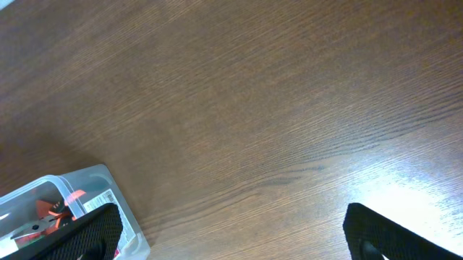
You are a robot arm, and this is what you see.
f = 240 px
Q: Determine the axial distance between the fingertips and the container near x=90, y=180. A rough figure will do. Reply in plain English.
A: 186 mm or so.
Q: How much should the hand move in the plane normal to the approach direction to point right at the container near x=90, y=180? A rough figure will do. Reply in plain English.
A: Go 190 mm left and 124 mm down.
